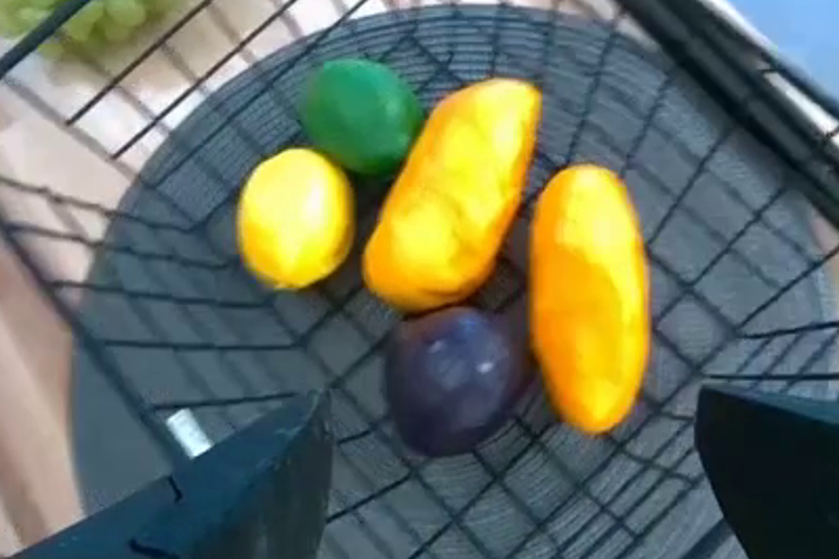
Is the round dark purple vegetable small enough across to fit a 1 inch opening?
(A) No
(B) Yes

(A) No

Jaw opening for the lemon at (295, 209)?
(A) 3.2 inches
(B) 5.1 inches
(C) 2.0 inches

(C) 2.0 inches

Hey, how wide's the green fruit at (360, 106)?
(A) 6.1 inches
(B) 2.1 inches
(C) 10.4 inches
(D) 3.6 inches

(B) 2.1 inches

